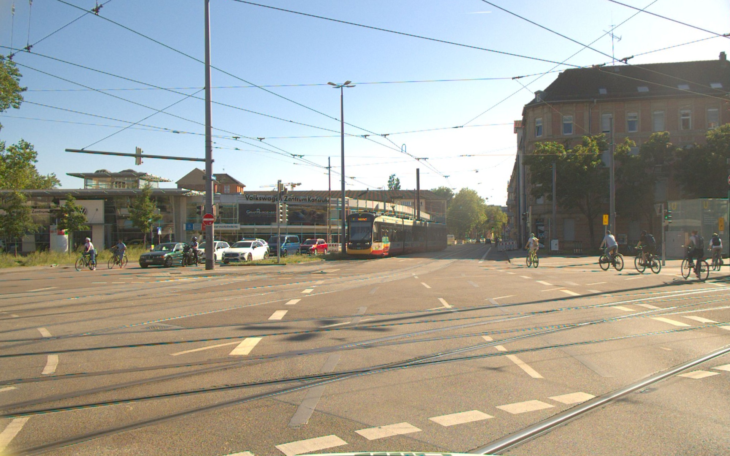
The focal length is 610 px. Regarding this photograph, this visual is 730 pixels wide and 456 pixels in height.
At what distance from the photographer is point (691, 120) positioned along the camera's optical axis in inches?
2524

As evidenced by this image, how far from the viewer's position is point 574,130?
66148 millimetres

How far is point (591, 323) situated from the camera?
10.5 meters

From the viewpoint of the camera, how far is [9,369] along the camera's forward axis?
7.18 m

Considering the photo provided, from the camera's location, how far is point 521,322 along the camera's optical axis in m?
10.7

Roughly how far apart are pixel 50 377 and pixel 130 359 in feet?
3.33

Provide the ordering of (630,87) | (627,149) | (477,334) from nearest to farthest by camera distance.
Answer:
1. (477,334)
2. (627,149)
3. (630,87)

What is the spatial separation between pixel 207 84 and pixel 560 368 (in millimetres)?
27698

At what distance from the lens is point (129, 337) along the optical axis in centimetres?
934

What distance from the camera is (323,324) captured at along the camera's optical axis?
1070 cm

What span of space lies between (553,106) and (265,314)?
60321 millimetres

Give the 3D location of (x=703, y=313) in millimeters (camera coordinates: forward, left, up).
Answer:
(11633, -6301, -1616)

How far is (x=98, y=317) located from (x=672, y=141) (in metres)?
64.7

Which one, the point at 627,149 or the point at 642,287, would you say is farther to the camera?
the point at 627,149

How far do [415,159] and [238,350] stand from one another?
28849 mm

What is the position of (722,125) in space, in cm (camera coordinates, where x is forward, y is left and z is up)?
(5553, -3176, 856)

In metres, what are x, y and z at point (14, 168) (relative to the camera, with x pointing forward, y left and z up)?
(52.90, 30.71, 4.60)

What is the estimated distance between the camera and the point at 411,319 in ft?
37.6

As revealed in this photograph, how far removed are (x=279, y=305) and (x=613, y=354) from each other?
7.74 m

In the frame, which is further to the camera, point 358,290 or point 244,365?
point 358,290

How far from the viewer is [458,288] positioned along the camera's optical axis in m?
17.3

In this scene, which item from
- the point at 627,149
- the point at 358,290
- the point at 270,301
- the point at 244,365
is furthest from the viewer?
the point at 627,149

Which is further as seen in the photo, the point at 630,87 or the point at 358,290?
the point at 630,87
